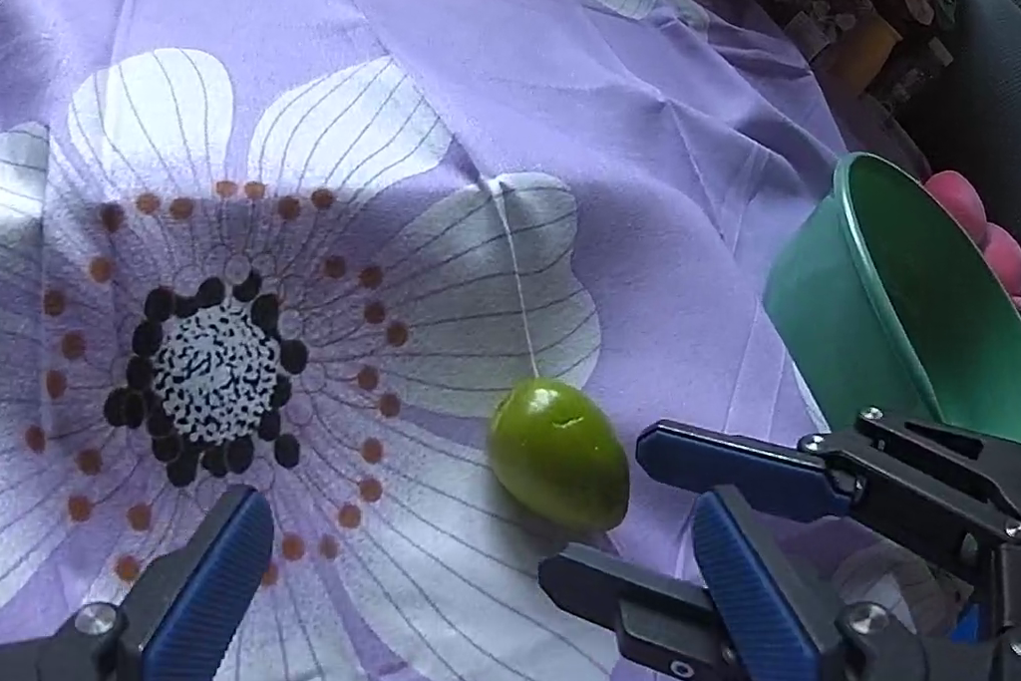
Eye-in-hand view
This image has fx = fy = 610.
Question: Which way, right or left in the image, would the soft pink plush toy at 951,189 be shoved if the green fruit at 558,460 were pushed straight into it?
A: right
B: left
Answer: A

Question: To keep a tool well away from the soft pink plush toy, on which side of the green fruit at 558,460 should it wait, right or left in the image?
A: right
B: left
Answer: B

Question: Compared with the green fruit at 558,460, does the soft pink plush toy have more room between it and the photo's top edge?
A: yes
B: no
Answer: B

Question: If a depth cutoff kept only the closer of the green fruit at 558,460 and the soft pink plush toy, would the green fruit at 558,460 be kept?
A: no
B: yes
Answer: B

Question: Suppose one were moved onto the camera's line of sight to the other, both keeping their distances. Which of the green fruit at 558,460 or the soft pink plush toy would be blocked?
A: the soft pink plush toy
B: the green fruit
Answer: A

